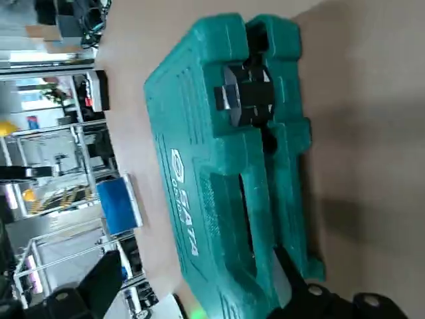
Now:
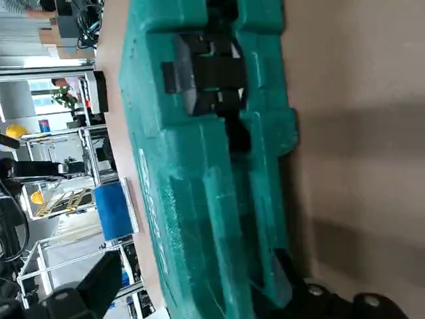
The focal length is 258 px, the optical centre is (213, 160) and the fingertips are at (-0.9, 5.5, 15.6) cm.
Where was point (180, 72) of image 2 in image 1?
[229, 95]
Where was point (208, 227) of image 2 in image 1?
[242, 212]
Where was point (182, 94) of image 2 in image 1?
[228, 110]
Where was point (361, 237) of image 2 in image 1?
[363, 210]
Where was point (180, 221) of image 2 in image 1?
[217, 209]
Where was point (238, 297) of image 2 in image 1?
[268, 262]
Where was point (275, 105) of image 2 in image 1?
[294, 115]
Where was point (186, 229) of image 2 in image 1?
[221, 215]
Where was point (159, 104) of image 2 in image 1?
[211, 118]
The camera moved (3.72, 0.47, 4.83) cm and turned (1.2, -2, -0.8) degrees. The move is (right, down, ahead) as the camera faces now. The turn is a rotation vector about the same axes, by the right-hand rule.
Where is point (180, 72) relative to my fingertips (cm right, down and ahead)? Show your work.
Match in image 1: (229, 95)
Lens distortion: small
Corrected for the turn = (229, 95) rotated by (-1.2, 2, 0.8) degrees = (239, 101)
Shift in x = 239 - 180 = 59 px
Pixels from centre = 239 - 213 = 26 px
Depth = (focal length * move right - pixels from centre * move ahead) / shift = (258 * 3.72 - 26 * 4.83) / 59 = (959.76 - 125.58) / 59 = 834.18 / 59 = 14.1 cm
Right of the camera = (x - centre x) * depth / focal length = (180 - 213) * 14.1 / 258 = -1.8 cm
Down from the camera = (y - centre y) * depth / focal length = (72 - 160) * 14.1 / 258 = -4.8 cm
From the fingertips = (right, down, depth) - fingertips = (-1.8, -4.8, 14.1) - (-0.9, 5.5, 15.6) = (-0.9, -10.3, -1.5) cm
If I closed now, would that point be between the fingertips? no
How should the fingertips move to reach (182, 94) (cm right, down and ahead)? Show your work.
Match in image 1: (228, 110)
Lens distortion: small
Corrected for the turn = (228, 110) rotated by (-1.2, 2, 0.8) degrees = (238, 116)
Shift in x = 238 - 182 = 56 px
Pixels from centre = 238 - 213 = 25 px
Depth = (focal length * move right - pixels from centre * move ahead) / shift = (258 * 3.72 - 25 * 4.83) / 56 = (959.76 - 120.75) / 56 = 839.01 / 56 = 15.0 cm
Right of the camera = (x - centre x) * depth / focal length = (182 - 213) * 15.0 / 258 = -1.8 cm
Down from the camera = (y - centre y) * depth / focal length = (94 - 160) * 15.0 / 258 = -3.8 cm
From the fingertips = (right, down, depth) - fingertips = (-1.8, -3.8, 15.0) - (-0.9, 5.5, 15.6) = (-0.9, -9.3, -0.6) cm
If I closed now, would that point be between the fingertips? no
